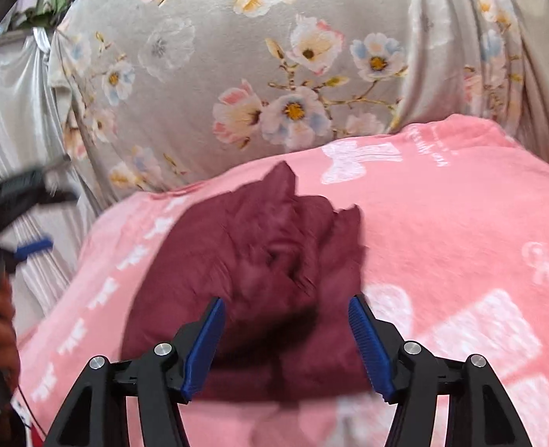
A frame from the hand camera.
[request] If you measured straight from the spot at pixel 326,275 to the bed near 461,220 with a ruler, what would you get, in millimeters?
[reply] about 231 mm
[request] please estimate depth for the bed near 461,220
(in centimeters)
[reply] about 27.4 cm
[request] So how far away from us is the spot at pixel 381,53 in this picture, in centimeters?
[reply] about 53.8 cm
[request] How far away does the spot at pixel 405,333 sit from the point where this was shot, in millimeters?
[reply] about 182 mm
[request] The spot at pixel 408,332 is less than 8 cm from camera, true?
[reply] no
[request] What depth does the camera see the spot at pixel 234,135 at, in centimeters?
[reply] about 75.3 cm
